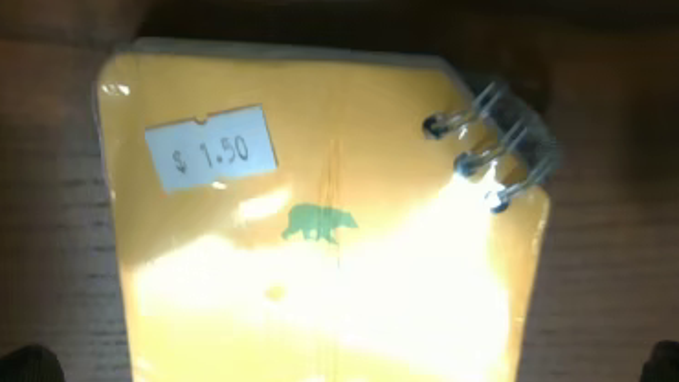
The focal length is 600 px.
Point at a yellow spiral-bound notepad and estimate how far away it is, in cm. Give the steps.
Position in the image: (327, 267)
Endpoints: (117, 226), (536, 257)
Size in pixels = √((536 − 117)² + (257 − 226)²) = 420 px
True size ≈ 7.7 cm
Distance = focal length × true size / size in pixels = 600 × 7.7 / 420 = 11.0 cm
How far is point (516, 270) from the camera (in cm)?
10.7
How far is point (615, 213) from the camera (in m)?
0.121
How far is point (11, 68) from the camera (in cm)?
11.5
